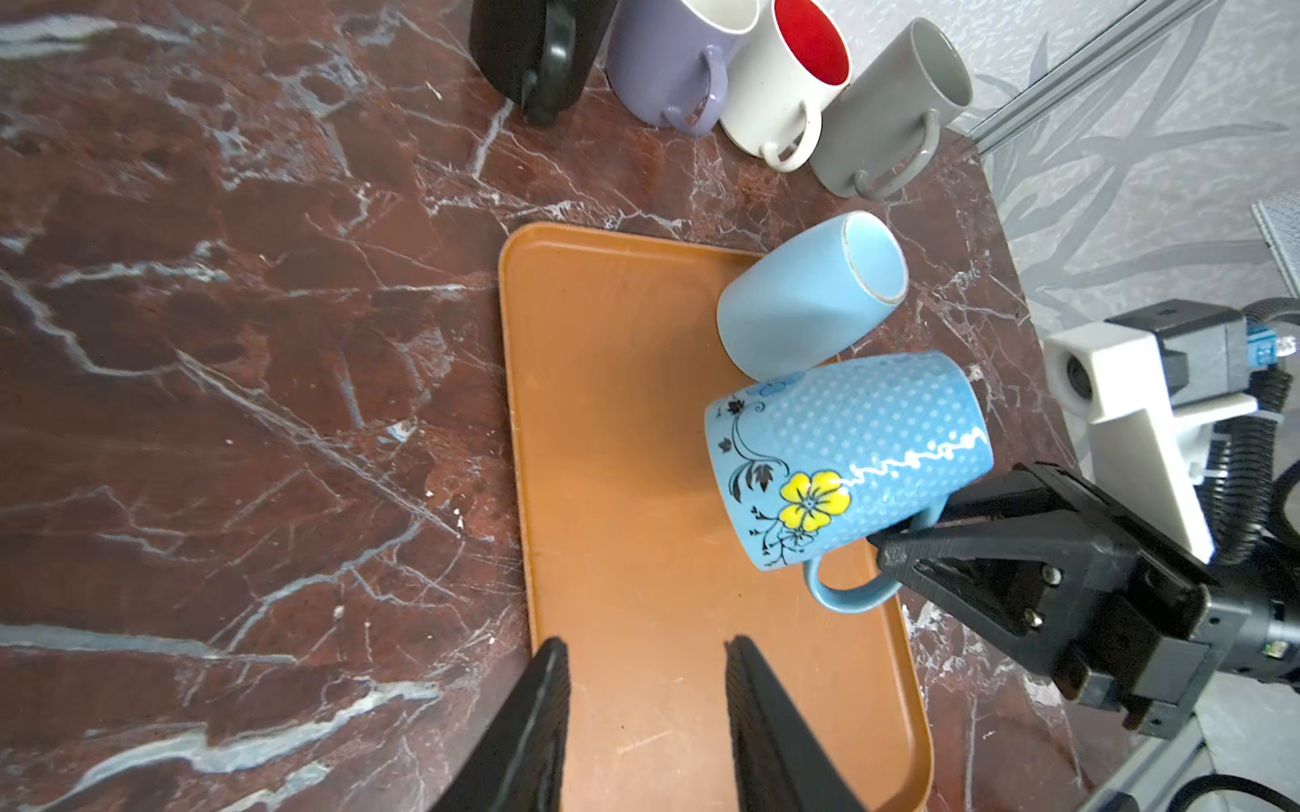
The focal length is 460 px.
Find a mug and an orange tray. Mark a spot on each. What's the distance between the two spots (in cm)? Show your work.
Mug: pixel (846, 446), depth ≈ 18.4 cm
Orange tray: pixel (647, 587), depth ≈ 26.5 cm
Offset in the image plane ≈ 11.6 cm
Depth offset = 26.5 - 18.4 = 8.1 cm
Distance = sqrt(offset in the image plane^2 + depth offset^2) = sqrt(11.6^2 + 8.1^2) = 14.1 cm
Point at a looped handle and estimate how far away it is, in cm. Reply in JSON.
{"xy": [810, 137], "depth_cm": 35.5}
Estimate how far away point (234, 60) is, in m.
0.237
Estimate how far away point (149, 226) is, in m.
0.204
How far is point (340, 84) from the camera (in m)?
0.259
